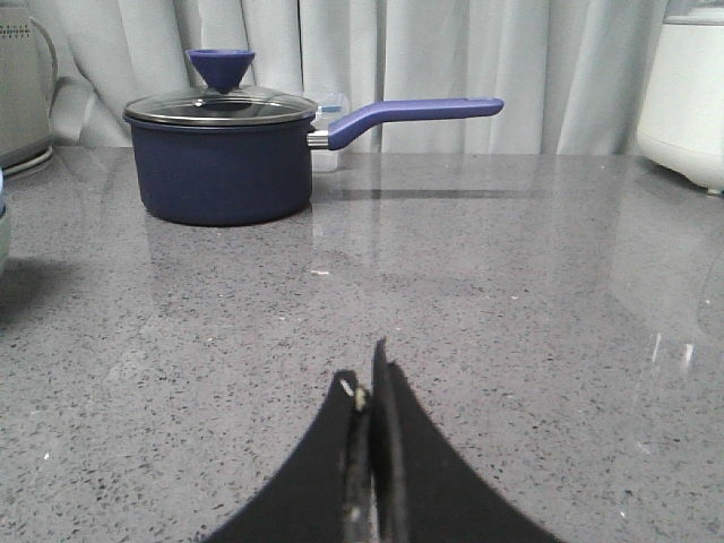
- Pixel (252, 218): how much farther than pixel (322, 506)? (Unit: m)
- 0.408 metres
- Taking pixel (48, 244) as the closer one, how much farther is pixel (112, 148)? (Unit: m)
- 0.318 metres
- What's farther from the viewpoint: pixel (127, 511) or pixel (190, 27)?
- Pixel (190, 27)
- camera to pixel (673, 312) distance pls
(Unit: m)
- 0.344 metres
